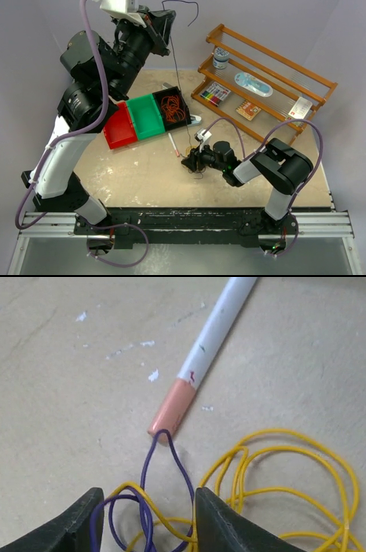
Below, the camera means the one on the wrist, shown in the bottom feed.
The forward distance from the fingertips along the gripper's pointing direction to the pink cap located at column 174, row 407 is 4.3 centimetres.
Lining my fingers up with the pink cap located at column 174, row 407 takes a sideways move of 1.3 centimetres right.
